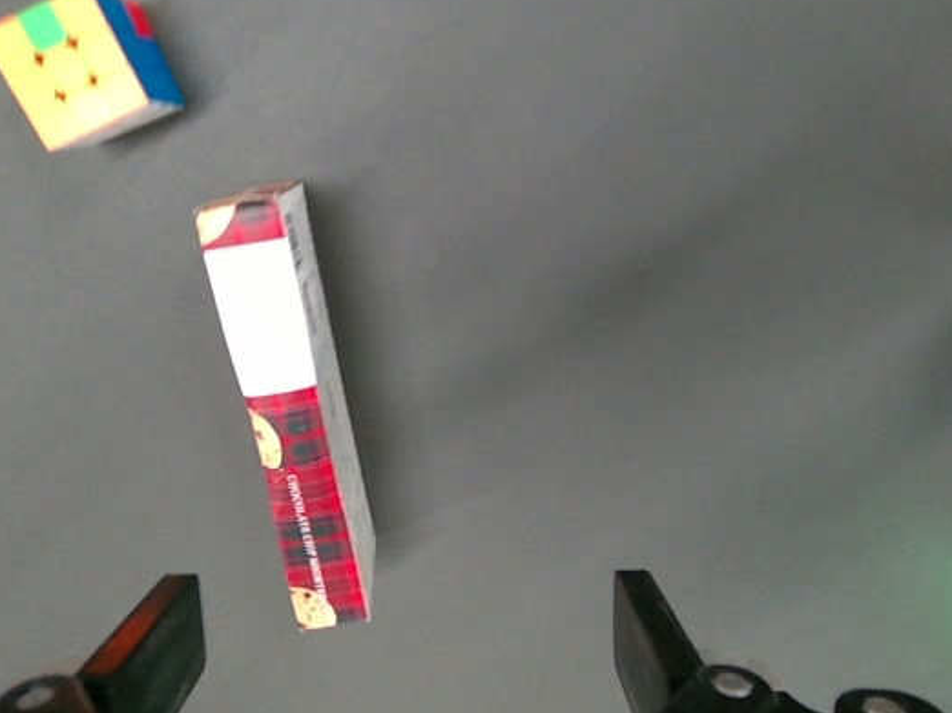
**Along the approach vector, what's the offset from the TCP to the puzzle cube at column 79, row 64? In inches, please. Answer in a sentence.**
Measured along the approach axis, the fingertips are short of the puzzle cube at column 79, row 64 by 7.7 in.

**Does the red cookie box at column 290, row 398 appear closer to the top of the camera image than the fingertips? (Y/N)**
Y.

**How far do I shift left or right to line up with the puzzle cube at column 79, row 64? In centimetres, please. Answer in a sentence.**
The horizontal offset in the image from the tool tip to the puzzle cube at column 79, row 64 is 16.2 cm to the left.

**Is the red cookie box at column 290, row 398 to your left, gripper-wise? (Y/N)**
Y

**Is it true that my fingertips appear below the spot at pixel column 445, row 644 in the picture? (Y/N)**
N.

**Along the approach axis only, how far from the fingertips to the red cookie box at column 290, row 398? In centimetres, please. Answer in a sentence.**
Only counting the approach direction, the red cookie box at column 290, row 398 is forward of the fingertip plane by 19.6 cm.

